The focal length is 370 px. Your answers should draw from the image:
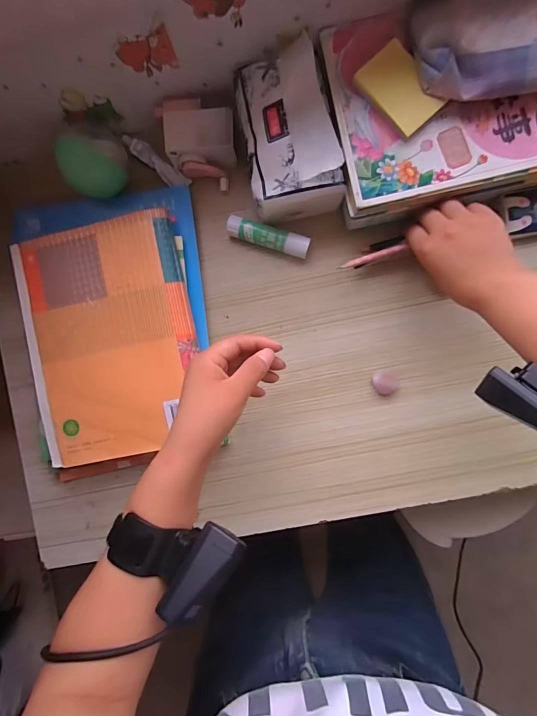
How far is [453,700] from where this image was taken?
8.81 inches

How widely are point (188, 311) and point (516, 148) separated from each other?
1.186 feet

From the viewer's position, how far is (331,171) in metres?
0.361

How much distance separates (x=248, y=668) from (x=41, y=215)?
1.816 feet

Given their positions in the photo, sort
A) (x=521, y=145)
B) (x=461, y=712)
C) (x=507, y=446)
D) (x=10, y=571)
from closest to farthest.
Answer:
1. (x=461, y=712)
2. (x=521, y=145)
3. (x=507, y=446)
4. (x=10, y=571)

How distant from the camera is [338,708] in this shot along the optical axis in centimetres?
22.0

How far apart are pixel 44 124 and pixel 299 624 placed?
67.1 centimetres

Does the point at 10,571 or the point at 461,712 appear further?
the point at 10,571

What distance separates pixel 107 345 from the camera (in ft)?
1.365

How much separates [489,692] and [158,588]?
4.363 feet

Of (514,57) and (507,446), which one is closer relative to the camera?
(514,57)

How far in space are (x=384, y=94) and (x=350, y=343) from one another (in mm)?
244

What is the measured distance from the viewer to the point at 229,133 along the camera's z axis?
404 mm

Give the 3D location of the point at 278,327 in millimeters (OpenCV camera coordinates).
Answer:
(12, -36, 434)

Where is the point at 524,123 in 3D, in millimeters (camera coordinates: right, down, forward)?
(242, -221, 347)

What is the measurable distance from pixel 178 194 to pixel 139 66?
0.118 meters

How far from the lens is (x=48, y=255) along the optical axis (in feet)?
1.378

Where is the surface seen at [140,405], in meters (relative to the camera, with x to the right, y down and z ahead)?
(-0.142, 0.052, 0.407)

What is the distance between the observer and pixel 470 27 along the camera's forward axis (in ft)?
1.031

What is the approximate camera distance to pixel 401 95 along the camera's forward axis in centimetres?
34.2

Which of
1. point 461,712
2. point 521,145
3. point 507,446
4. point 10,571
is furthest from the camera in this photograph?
point 10,571

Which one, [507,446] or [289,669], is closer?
[289,669]

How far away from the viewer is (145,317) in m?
0.408
